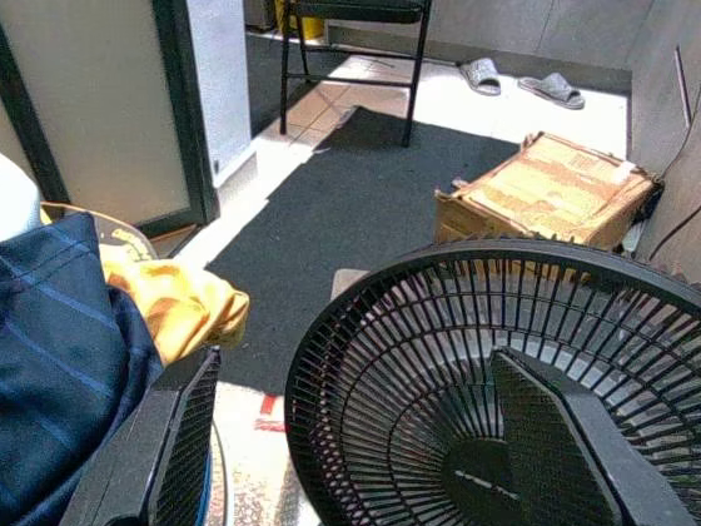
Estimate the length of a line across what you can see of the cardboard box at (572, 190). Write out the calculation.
Physical size: about 36.0 cm
Edges: (460, 186), (651, 193)
Size in pixels = sqrt((651 - 460)^2 + (193 - 186)^2) = 191 px
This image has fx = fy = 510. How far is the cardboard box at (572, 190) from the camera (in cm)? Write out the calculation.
Distance = focal length * physical size / size in pixels = 510 * 36.0 / 191 = 96.1 cm
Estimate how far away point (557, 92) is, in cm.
164.6
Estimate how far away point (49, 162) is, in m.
0.954
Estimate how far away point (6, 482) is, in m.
0.179
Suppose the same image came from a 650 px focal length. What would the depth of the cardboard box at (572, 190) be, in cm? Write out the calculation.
Distance = focal length * physical size / size in pixels = 650 * 36.0 / 191 = 122.5 cm
